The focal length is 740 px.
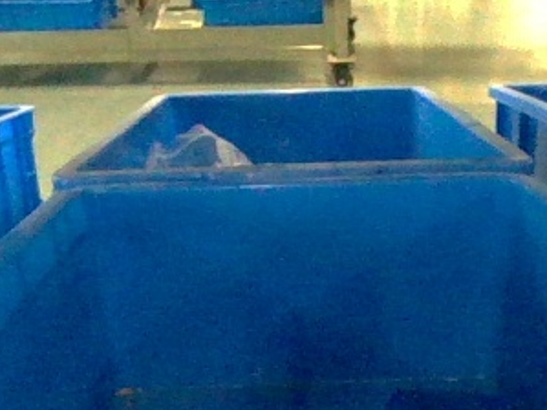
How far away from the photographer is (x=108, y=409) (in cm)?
52.1

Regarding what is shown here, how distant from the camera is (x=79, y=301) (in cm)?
48.2

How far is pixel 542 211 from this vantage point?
1.440 feet

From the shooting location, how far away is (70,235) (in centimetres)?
48.0

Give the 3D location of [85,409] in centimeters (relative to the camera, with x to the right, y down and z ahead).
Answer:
(-12.3, 13.3, 47.6)

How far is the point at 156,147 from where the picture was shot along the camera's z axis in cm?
83.2

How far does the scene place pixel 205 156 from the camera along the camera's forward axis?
748 mm

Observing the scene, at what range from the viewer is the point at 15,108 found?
0.986 metres

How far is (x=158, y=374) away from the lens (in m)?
0.542

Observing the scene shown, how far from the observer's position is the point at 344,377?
1.763 feet

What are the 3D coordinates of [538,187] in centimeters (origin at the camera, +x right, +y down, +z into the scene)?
(17.0, -1.1, 47.1)

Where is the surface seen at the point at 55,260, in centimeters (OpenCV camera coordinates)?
(-12.9, 3.4, 44.7)
